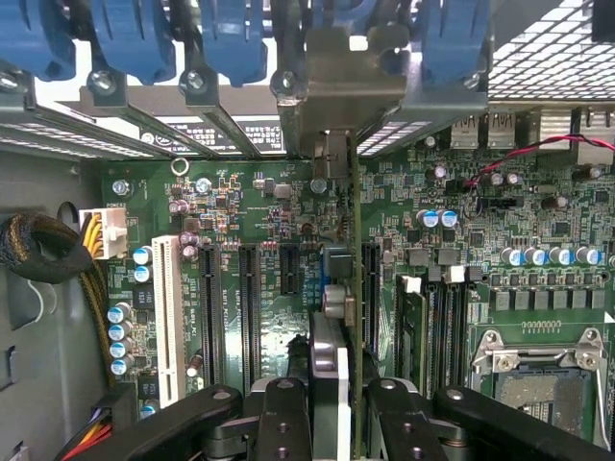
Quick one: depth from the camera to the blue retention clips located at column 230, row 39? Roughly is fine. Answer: Estimated at 7 cm.
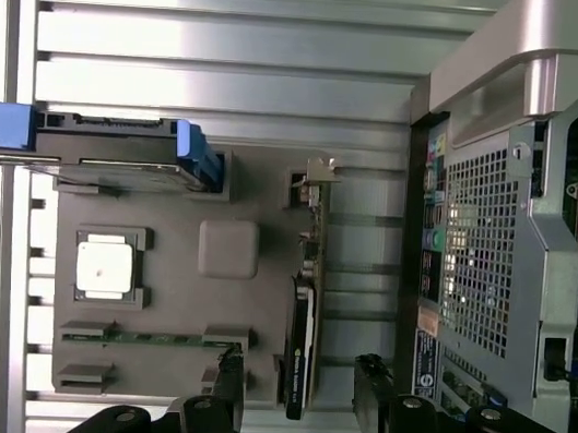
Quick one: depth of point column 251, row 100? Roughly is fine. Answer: Estimated at 36 cm.
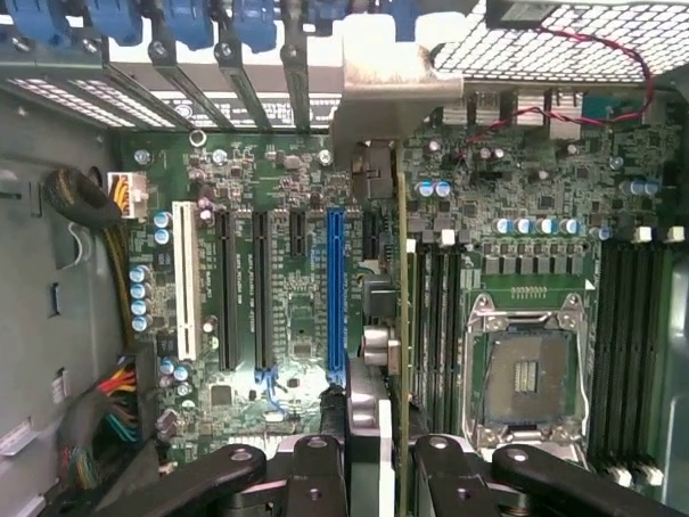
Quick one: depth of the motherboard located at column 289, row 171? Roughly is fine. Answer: Estimated at 25 cm.
